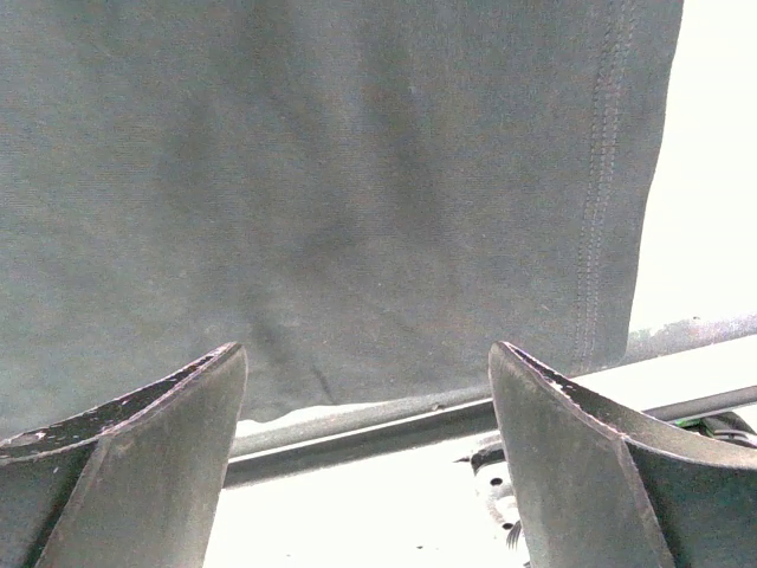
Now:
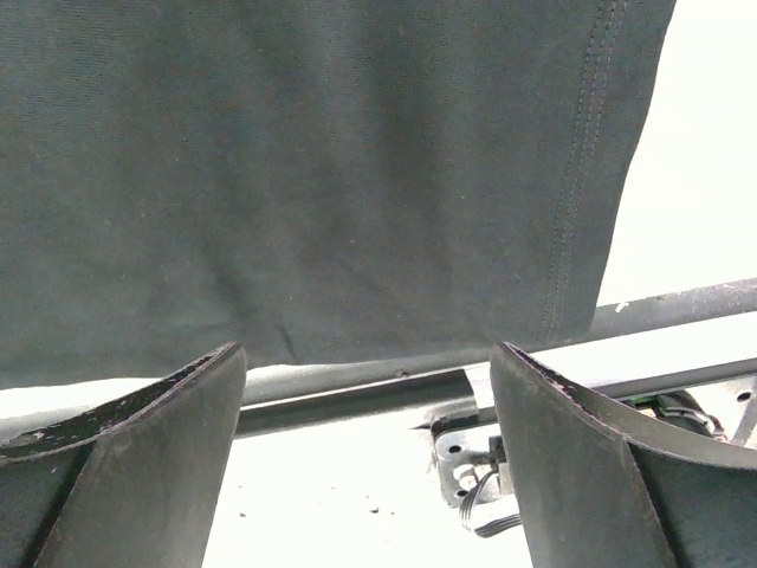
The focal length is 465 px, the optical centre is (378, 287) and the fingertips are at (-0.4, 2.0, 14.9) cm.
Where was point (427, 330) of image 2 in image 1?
[459, 365]
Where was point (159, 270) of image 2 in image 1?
[199, 324]
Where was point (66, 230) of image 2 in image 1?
[114, 292]
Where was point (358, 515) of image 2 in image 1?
[405, 550]
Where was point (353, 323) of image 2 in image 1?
[385, 362]
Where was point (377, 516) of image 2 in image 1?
[424, 550]
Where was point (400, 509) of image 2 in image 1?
[446, 543]
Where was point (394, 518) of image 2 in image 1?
[441, 553]
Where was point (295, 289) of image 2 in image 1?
[327, 333]
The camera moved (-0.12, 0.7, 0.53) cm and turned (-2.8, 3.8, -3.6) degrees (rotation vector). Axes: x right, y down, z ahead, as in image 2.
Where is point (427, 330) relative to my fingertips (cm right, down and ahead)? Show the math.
Same point in image 1: (459, 365)
Lens distortion: small
Corrected for the turn = (459, 365) rotated by (2.8, -3.8, 3.6) degrees = (423, 345)
Shift in y = 345 - 330 = 15 px
Pixels from centre = 345 - 287 = 58 px
Depth = (focal length × move down - pixels from centre × move ahead) / shift = (465 × 0.7 - 58 × 0.53) / 15 = (325.5 - 30.74) / 15 = 294.76 / 15 = 19.7 cm
Right of the camera = (x - centre x) × depth / focal length = (427 - 378) × 19.7 / 465 = 2.1 cm
Down from the camera = (y - centre y) × depth / focal length = (330 - 287) × 19.7 / 465 = 1.8 cm
Offset = (right, down, depth) - fingertips = (2.1, 1.8, 19.7) - (-0.4, 2.0, 14.9) = (2.5, -0.2, 4.8) cm
Would closing now pinch that exact spot? no
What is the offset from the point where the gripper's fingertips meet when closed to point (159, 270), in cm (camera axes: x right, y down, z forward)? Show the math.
Same point in image 1: (199, 324)
Lens distortion: small
Corrected for the turn = (199, 324) rotated by (2.8, -3.8, 3.6) degrees = (162, 289)
Shift in y = 289 - 270 = 19 px
Pixels from centre = 289 - 287 = 2 px
Depth = (focal length × move down - pixels from centre × move ahead) / shift = (465 × 0.7 - 2 × 0.53) / 19 = (325.5 - 1.06) / 19 = 324.44 / 19 = 17.1 cm
Right of the camera = (x - centre x) × depth / focal length = (159 - 378) × 17.1 / 465 = -8.1 cm
Down from the camera = (y - centre y) × depth / focal length = (270 - 287) × 17.1 / 465 = -0.6 cm
Offset = (right, down, depth) - fingertips = (-8.1, -0.6, 17.1) - (-0.4, 2.0, 14.9) = (-7.7, -2.6, 2.2) cm
Would closing now pinch that exact spot? no
